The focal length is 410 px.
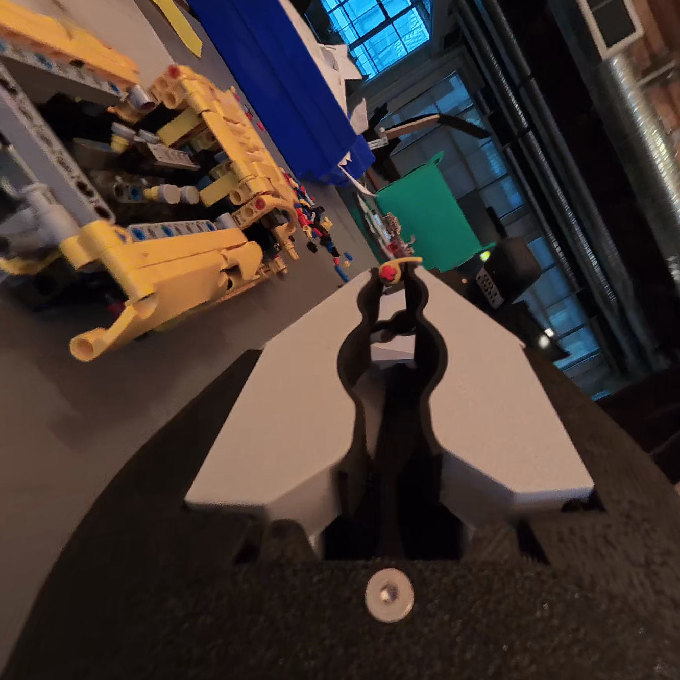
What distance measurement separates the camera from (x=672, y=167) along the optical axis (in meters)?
2.885

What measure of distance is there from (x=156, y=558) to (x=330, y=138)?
555 millimetres

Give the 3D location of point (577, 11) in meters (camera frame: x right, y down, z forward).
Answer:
(1.798, -2.506, 2.716)

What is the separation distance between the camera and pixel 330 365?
0.302 feet

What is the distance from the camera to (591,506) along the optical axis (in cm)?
6.1

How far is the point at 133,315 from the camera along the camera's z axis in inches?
4.92

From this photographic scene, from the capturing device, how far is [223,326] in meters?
0.240

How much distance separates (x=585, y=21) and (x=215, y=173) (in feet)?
12.655

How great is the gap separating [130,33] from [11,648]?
0.379m

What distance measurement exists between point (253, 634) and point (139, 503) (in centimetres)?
3.0

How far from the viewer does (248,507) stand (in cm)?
6.8

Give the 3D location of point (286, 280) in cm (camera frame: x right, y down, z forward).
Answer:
(-4.2, -5.3, 35.4)

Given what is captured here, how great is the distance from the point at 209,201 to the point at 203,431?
0.151 meters

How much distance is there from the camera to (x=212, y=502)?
70 millimetres

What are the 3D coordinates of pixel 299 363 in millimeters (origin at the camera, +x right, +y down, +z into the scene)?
(-8, 4, 94)

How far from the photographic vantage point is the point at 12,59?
5.20 inches

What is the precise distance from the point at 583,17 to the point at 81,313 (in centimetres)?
393.1

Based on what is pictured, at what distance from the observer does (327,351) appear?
0.095m
